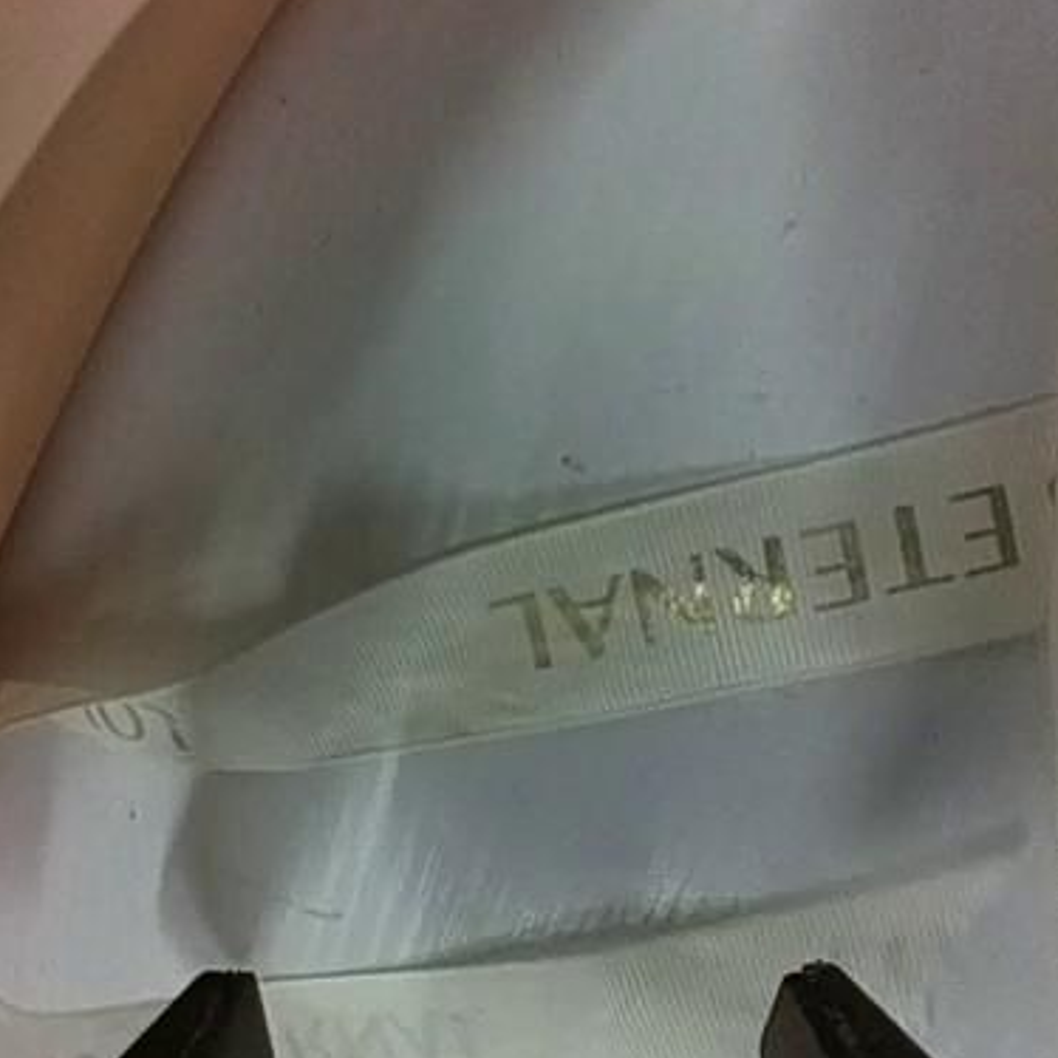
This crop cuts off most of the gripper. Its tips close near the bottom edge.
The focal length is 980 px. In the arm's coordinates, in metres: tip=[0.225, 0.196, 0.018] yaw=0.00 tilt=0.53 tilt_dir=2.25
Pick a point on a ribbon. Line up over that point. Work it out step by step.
Ribbon: pixel (762, 601)
Where the gripper would land: (599, 921)
Gap right in the image ≈ 0.019 m
Gap up in the image ≈ 0.042 m
Image right, in the arm's axes = (cos(yaw), sin(yaw)) = (cos(0.00), sin(0.00)) = (1.000, 0.000)
Image up, in the arm's axes = (-sin(yaw), cos(yaw)) = (0.000, 1.000)
Move = gap right · image right + gap up · image up = 0.019 · (1.000, 0.000) + 0.042 · (0.000, 1.000) = (0.019, 0.042) m
Target = tip + move = (0.225, 0.196) + (0.019, 0.042) = (0.244, 0.238) m
Length of the move = √(0.019² + 0.042²) = 0.046 m
Already lined up (within 0.02 m)? 0.046 ≥ 0.02, so no
